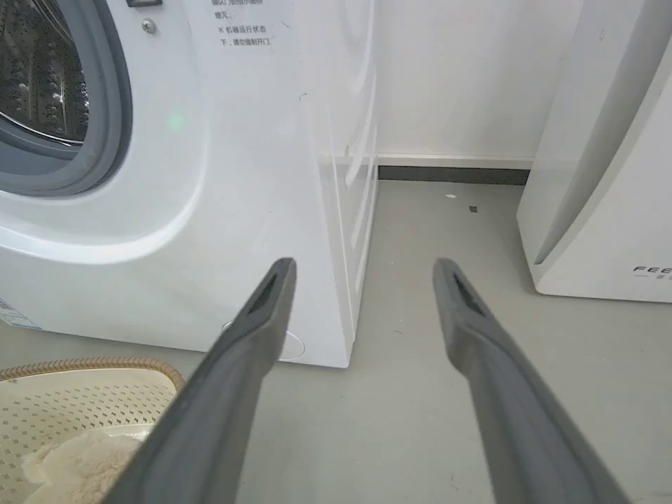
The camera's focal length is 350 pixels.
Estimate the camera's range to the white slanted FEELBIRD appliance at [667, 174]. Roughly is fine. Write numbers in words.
thirty-five centimetres
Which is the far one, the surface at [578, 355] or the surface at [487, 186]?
the surface at [487, 186]
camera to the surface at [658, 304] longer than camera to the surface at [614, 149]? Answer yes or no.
yes
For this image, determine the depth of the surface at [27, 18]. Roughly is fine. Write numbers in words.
forty-five centimetres
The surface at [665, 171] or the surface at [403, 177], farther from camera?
the surface at [403, 177]
